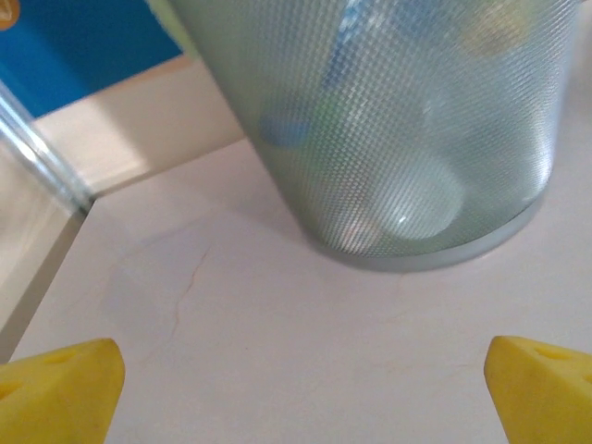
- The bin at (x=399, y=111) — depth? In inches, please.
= 6.8
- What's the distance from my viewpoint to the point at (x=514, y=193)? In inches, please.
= 9.0
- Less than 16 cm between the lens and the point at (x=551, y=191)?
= No
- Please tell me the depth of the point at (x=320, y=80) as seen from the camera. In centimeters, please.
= 16.9
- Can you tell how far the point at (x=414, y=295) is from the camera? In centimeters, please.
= 24.2
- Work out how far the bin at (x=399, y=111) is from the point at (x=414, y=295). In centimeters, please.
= 12.7
